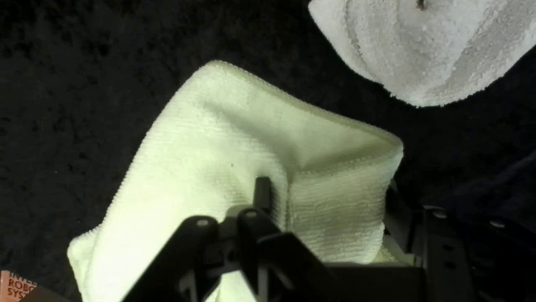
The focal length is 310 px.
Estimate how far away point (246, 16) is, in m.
0.172
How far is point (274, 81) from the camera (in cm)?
17.9
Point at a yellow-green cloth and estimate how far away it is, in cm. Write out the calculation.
Position in the image: (197, 167)
Endpoints: (118, 189), (402, 144)
Size in pixels = sqrt((402 - 118)**2 + (189 - 144)**2) = 288 px
True size ~ 16.0 cm
Depth = focal length * true size / size in pixels = 310 * 16.0 / 288 = 17.2 cm
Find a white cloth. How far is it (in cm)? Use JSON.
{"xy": [427, 53], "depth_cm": 13.1}
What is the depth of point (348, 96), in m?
0.176
